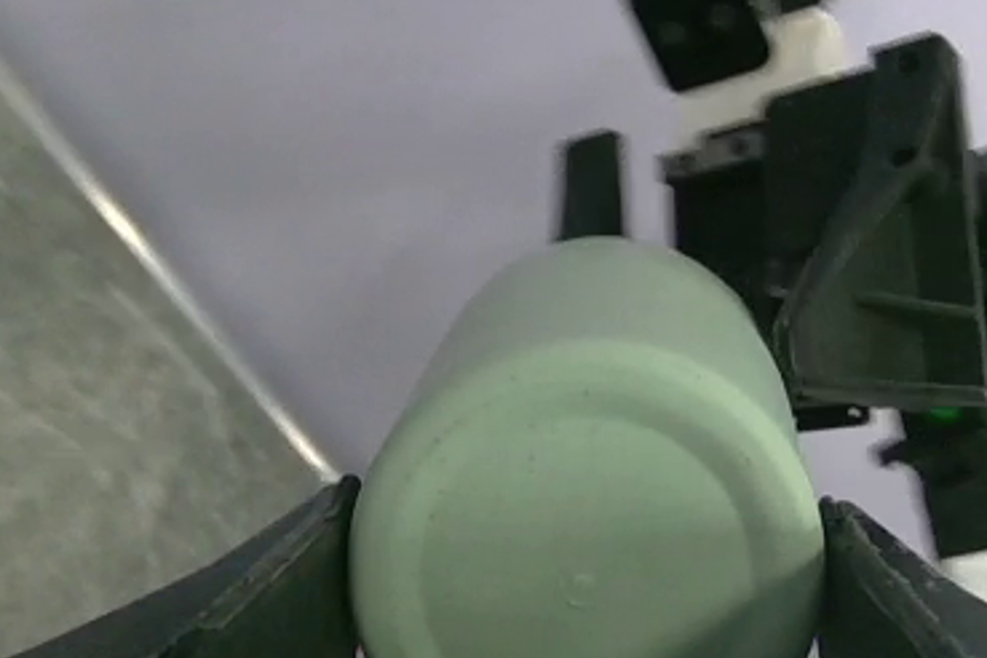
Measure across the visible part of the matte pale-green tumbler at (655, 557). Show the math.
True size ≈ 5.8 cm
Edge pixels: (405, 418), (809, 643)
Apparent size = √((809 − 405)² + (643 − 418)²) = 462 px
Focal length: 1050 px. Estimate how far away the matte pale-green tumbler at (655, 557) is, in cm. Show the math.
Distance from the camera = focal length × true size ÷ apparent size = 1050 × 5.8 ÷ 462 = 13.2 cm
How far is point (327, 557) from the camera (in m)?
0.125
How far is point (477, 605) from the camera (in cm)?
12.9
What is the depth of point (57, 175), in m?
0.702
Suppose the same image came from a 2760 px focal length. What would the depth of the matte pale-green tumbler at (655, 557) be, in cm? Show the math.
Distance from the camera = focal length × true size ÷ apparent size = 2760 × 5.8 ÷ 462 = 34.6 cm
